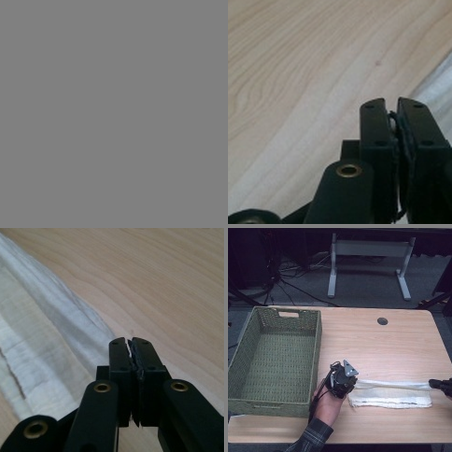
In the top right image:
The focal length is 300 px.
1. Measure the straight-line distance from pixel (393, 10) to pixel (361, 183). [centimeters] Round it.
about 18 centimeters
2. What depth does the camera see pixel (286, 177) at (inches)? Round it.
about 7 inches
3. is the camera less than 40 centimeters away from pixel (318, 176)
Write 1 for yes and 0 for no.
1
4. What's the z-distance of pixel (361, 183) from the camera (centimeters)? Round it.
about 7 centimeters
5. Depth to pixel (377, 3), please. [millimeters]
about 229 millimeters
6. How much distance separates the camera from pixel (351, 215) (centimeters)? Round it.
about 6 centimeters
